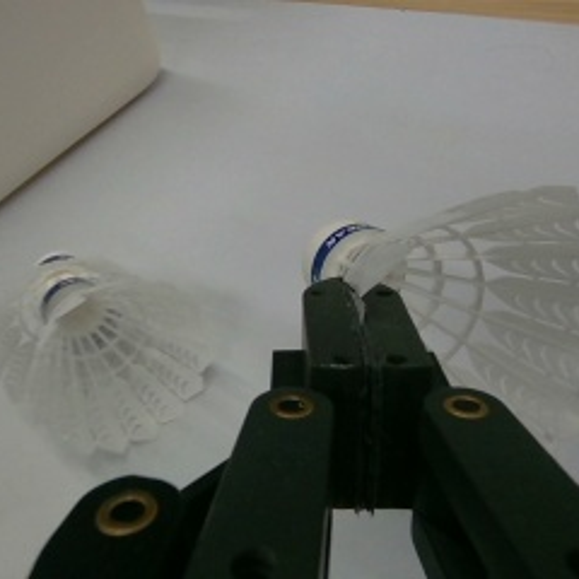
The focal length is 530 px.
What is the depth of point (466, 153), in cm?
25.2
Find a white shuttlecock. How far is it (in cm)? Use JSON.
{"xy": [97, 343], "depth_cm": 22.8}
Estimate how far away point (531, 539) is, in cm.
4.9
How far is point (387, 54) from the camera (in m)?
0.33
